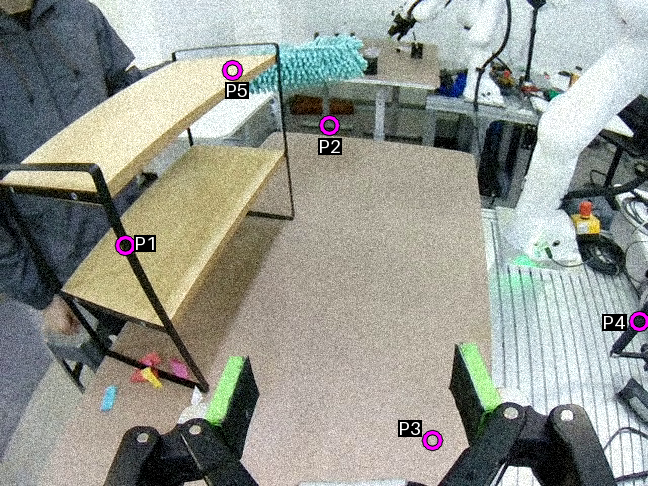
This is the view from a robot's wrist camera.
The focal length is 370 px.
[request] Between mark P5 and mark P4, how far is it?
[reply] 0.763 meters.
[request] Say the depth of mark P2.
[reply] 3.161 meters.
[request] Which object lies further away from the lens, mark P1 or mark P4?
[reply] Mark P4.
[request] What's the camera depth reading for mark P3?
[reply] 0.418 meters.
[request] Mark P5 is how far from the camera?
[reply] 0.466 meters.
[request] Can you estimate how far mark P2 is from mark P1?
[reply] 3.086 meters.
